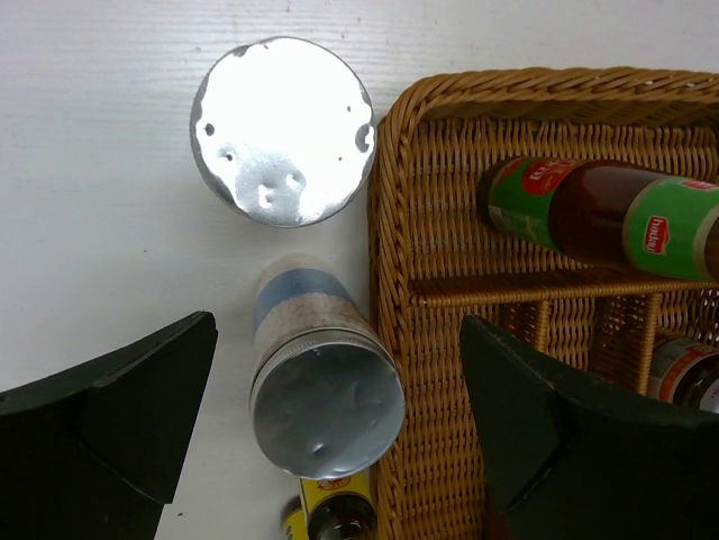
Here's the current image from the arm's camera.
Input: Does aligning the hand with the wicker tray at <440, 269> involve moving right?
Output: Yep
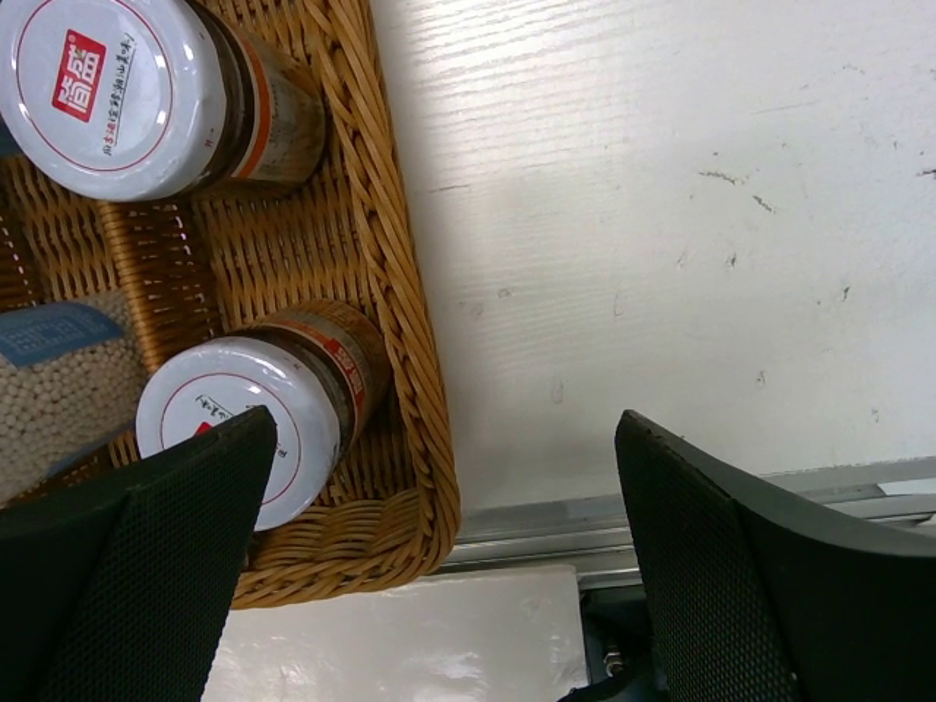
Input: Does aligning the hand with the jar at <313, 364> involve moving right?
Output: Nope
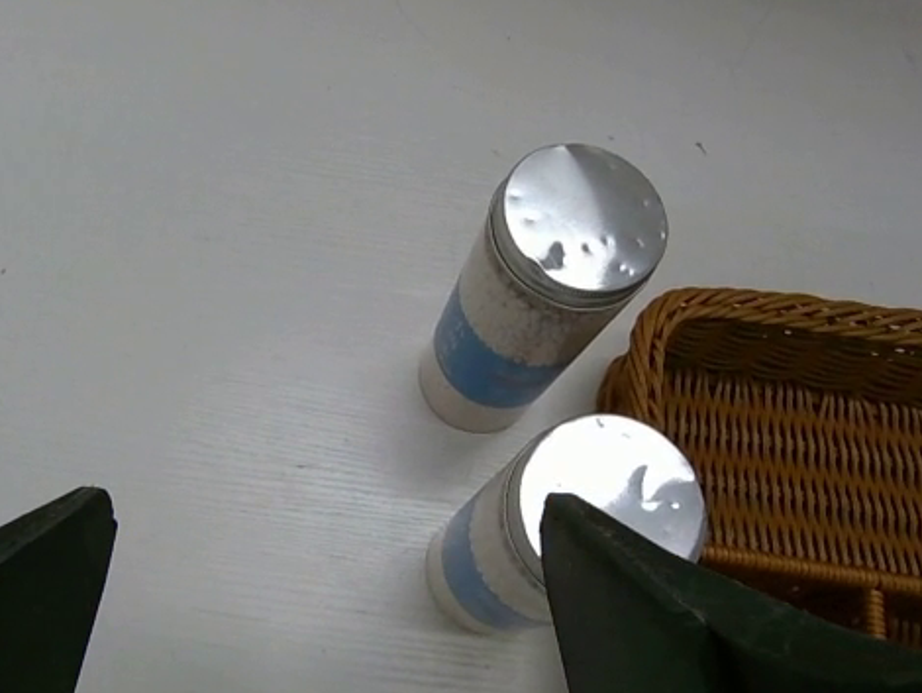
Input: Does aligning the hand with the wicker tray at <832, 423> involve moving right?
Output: Yep
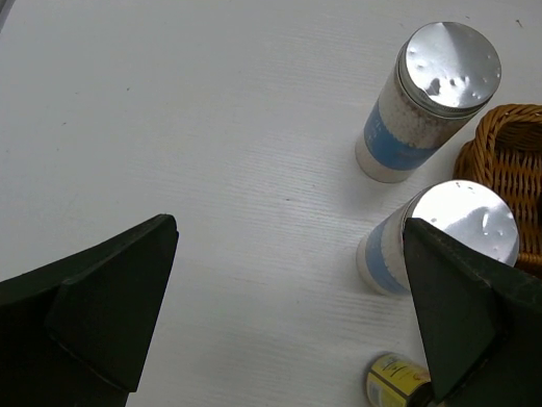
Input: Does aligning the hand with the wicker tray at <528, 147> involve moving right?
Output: Yep
